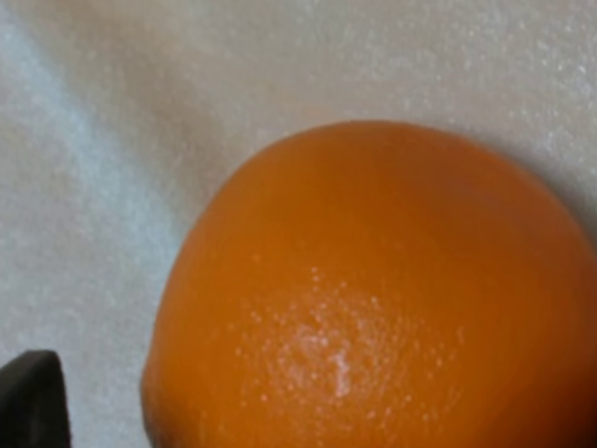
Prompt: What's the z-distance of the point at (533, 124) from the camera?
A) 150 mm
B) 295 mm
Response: A)

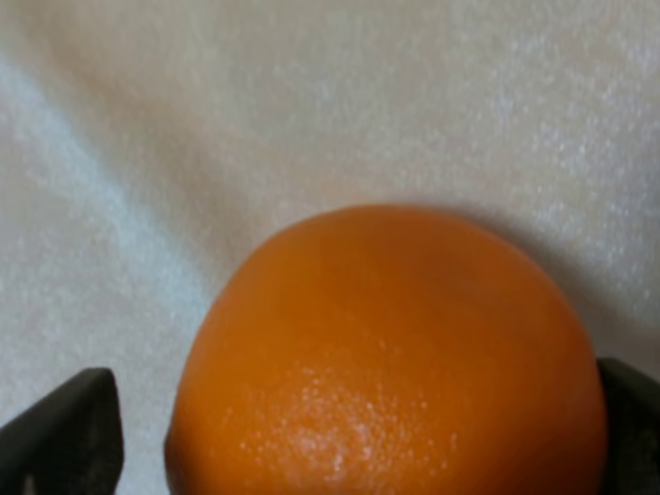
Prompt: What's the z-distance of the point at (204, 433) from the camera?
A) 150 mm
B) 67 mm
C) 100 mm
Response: C)

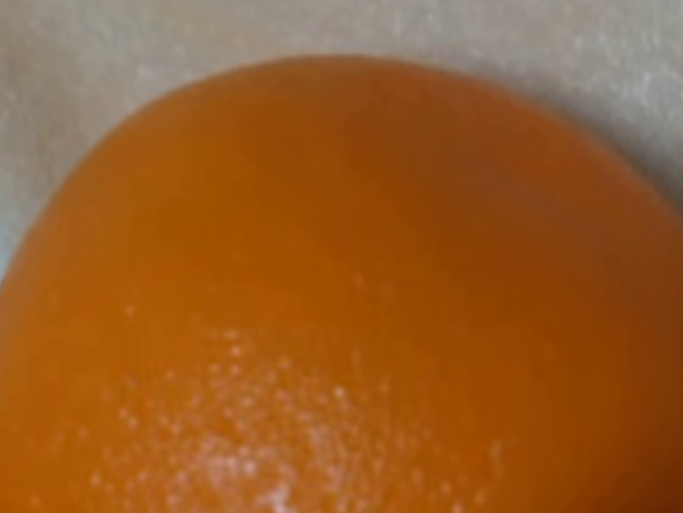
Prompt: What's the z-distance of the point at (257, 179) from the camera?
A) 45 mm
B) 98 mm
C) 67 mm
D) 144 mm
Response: B)

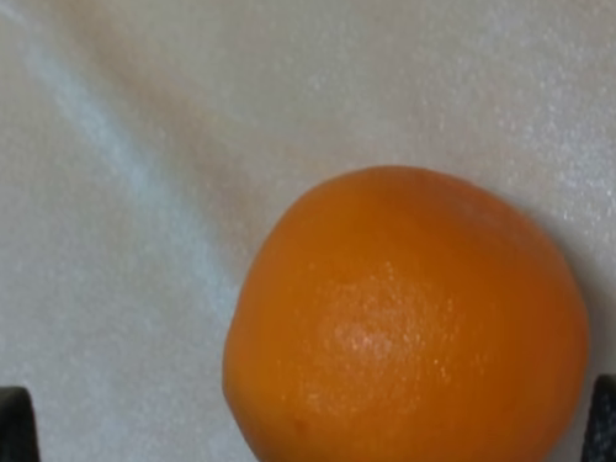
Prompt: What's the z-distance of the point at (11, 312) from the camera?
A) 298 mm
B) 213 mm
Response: B)

